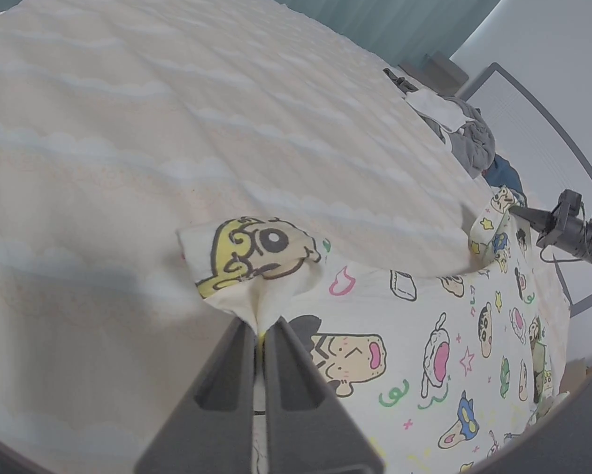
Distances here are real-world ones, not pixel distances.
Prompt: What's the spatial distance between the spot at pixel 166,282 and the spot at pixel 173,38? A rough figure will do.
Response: 290 mm

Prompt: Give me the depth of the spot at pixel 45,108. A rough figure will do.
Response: 100 mm

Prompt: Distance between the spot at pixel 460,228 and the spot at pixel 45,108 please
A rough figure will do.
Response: 507 mm

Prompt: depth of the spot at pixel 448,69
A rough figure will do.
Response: 1378 mm

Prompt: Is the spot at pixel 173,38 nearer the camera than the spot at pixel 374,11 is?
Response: Yes

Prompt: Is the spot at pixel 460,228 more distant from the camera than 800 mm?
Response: No

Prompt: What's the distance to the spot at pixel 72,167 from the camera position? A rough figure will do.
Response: 103 mm

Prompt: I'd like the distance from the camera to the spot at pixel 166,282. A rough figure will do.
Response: 113 mm

